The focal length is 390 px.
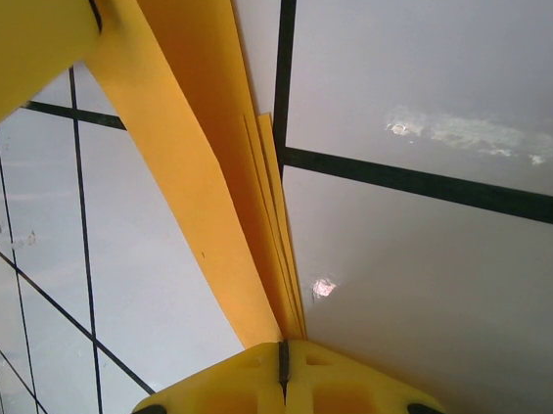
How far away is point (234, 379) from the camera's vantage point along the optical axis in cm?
7.1

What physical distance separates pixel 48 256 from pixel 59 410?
0.110 m

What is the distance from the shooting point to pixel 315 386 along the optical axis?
0.069m

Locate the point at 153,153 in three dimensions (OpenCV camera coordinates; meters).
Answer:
(-0.034, -0.015, 0.106)

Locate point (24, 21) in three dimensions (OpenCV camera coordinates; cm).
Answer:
(-4.2, -3.1, 6.4)

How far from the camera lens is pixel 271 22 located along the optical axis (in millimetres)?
82

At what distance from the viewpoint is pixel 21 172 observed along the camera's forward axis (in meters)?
0.197

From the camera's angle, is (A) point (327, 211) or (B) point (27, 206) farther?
(B) point (27, 206)

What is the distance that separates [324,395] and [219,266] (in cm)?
4.5

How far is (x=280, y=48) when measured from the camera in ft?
0.266

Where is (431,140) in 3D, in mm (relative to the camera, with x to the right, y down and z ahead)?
(26, -11, 65)

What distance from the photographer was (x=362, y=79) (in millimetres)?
71

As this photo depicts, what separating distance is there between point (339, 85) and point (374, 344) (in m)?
0.052

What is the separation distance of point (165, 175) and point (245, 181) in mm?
29

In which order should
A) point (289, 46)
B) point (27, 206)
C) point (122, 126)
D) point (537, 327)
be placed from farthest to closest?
point (27, 206) → point (122, 126) → point (289, 46) → point (537, 327)

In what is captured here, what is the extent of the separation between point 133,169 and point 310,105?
0.072 meters

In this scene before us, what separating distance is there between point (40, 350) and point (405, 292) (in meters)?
0.245

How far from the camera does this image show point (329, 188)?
0.079 metres

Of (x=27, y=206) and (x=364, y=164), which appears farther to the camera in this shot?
(x=27, y=206)

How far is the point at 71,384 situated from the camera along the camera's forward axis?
0.207 m

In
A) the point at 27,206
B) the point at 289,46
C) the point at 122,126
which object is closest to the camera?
the point at 289,46

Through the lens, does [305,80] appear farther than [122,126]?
No

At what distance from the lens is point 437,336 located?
0.070 meters
